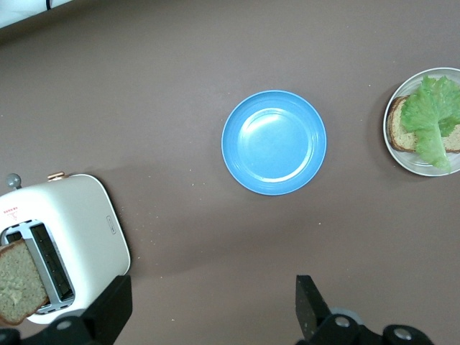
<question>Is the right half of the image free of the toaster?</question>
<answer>yes</answer>
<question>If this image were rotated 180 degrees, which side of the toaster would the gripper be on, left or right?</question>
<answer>left</answer>
